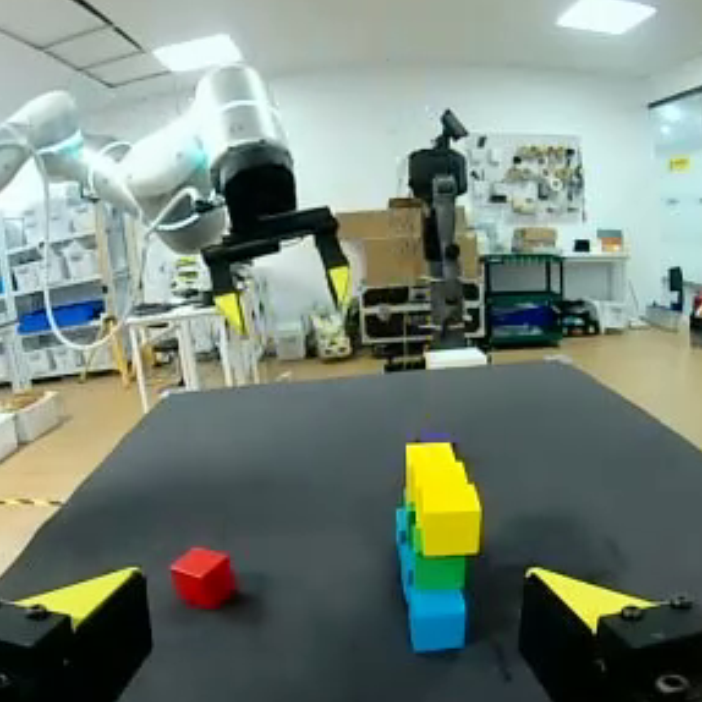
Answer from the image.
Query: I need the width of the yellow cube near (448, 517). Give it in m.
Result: about 0.034 metres
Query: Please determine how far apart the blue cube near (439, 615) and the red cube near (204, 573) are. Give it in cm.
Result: about 15.5 centimetres
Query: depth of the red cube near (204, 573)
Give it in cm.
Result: about 31.8 centimetres
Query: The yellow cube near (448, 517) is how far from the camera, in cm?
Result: about 26.2 centimetres
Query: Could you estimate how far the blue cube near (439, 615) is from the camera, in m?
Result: about 0.266 metres
